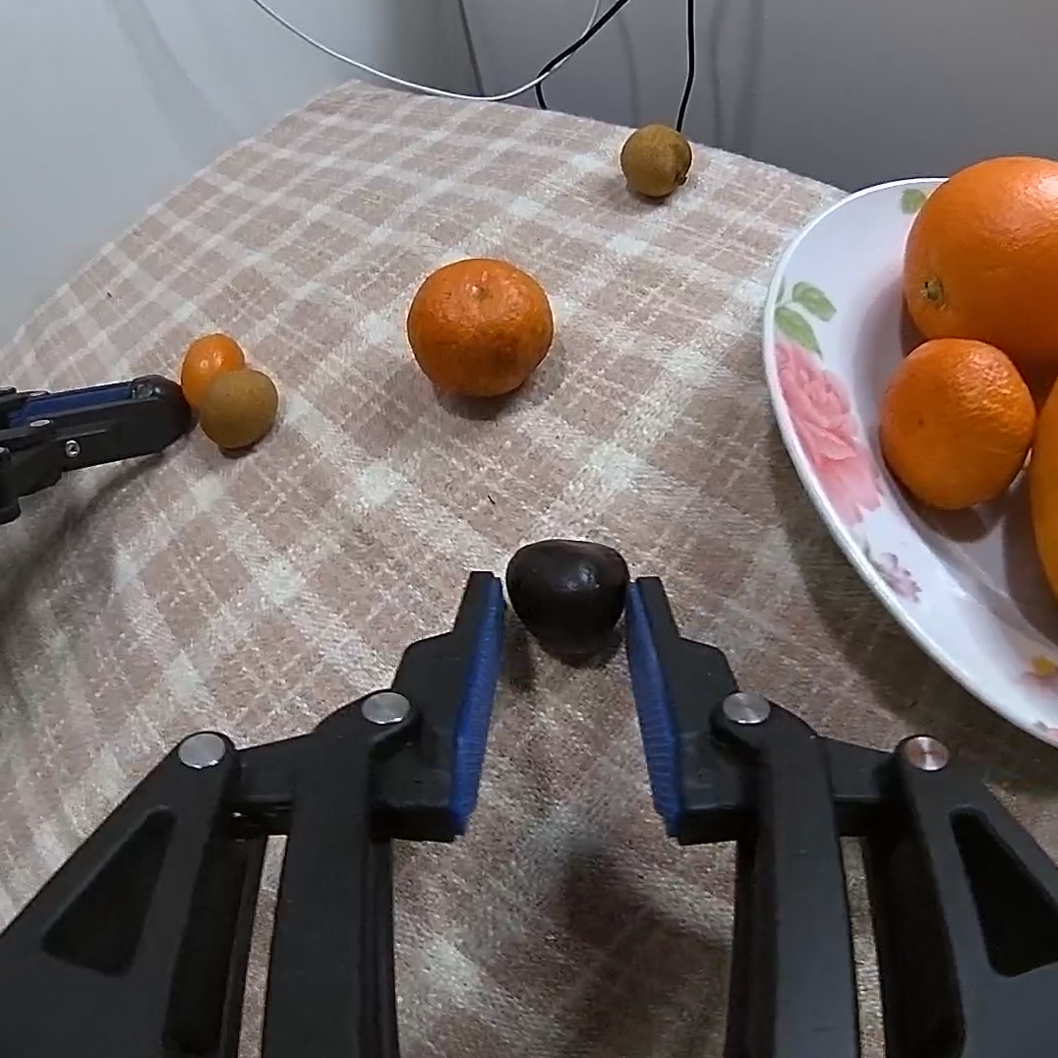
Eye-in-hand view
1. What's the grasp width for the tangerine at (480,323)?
1.5 inches
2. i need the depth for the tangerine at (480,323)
5.9 inches
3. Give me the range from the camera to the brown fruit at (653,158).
8.2 inches
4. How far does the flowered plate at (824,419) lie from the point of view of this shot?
4.7 inches
